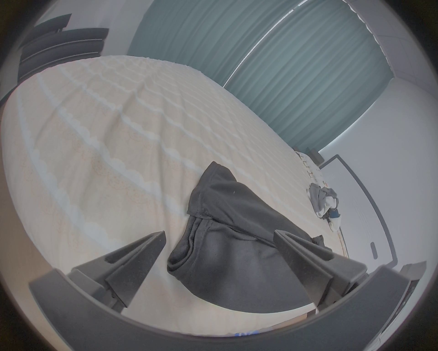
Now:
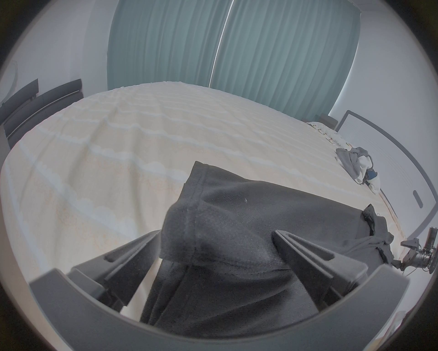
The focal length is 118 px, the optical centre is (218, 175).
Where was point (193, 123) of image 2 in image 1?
[203, 124]
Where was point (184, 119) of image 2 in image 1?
[197, 118]
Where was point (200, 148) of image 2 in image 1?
[205, 149]
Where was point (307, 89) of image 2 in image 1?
[309, 123]
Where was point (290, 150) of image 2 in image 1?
[269, 171]
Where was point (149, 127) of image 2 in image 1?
[171, 117]
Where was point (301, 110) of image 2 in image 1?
[296, 139]
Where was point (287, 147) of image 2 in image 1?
[267, 168]
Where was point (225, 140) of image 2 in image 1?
[223, 148]
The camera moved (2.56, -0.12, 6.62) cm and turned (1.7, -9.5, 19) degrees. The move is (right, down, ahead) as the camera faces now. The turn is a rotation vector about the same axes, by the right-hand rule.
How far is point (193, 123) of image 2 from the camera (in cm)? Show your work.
In image 1: (203, 124)
Lens distortion: small
Without the rotation = (203, 124) rotated by (-1.7, 9.5, -19) degrees = (208, 133)
Disparity in x = 208 − 193 = 15 px
Pixels from centre = 208 − 218 = -10 px
Depth = (focal length × move right − pixels from centre × move ahead) ÷ disparity = (118 × 2.56 − (-10) × 6.62) ÷ 15 = (302.08 − (-66.2)) ÷ 15 = 368.28 ÷ 15 = 24.6 cm
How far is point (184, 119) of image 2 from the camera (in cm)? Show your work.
In image 1: (197, 118)
Lens distortion: too large to triangulate
Depth by eye ≈ 24.3 cm
